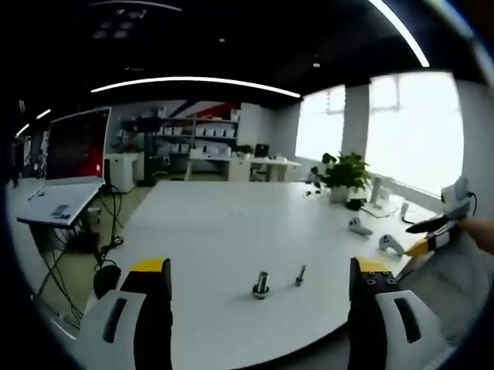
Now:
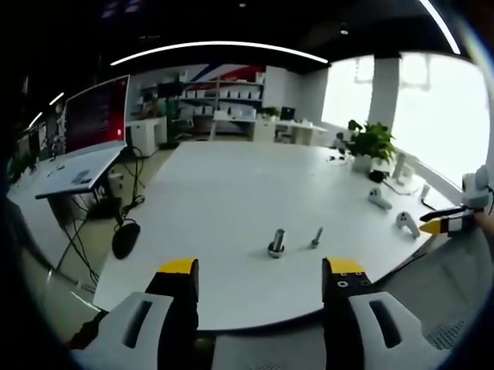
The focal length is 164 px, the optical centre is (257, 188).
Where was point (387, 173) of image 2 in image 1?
[365, 200]
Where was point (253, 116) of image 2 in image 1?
[228, 154]
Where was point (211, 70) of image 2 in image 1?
[188, 107]
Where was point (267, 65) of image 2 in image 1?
[242, 102]
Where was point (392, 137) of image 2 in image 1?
[366, 164]
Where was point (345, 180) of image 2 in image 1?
[323, 213]
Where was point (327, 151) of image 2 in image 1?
[303, 186]
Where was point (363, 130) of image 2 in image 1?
[338, 162]
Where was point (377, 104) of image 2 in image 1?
[350, 133]
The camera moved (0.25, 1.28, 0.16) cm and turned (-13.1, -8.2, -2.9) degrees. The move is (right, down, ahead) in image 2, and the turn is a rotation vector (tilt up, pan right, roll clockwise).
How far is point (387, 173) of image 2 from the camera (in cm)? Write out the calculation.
In image 1: (365, 200)
Lens distortion: too large to triangulate
Depth by eye ≈ 94.5 cm
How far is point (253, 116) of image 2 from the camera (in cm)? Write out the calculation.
In image 1: (228, 154)
Lens distortion: too large to triangulate
Depth by eye ≈ 321.0 cm
